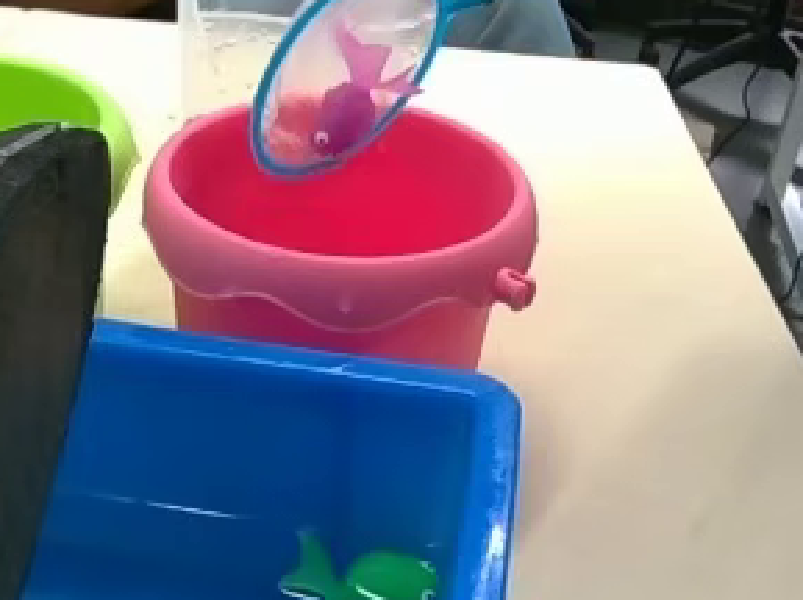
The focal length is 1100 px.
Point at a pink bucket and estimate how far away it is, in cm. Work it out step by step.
Position in the image: (307, 268)
Edge pixels: (146, 199), (532, 251)
Size in pixels = sqrt((532 - 146)^2 + (251 - 199)^2) = 389 px
True size ≈ 10.9 cm
Distance = focal length * true size / size in pixels = 1100 * 10.9 / 389 = 30.8 cm
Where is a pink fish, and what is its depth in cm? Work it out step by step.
Position in the image: (348, 109)
Edge pixels: (354, 147), (380, 45)
Size in pixels = sqrt((380 - 354)^2 + (147 - 45)^2) = 105 px
True size ≈ 3.3 cm
Distance = focal length * true size / size in pixels = 1100 * 3.3 / 105 = 34.6 cm
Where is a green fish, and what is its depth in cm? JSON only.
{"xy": [387, 587], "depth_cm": 26.5}
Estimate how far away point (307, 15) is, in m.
0.332
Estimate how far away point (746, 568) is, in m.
0.323
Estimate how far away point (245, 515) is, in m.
0.276
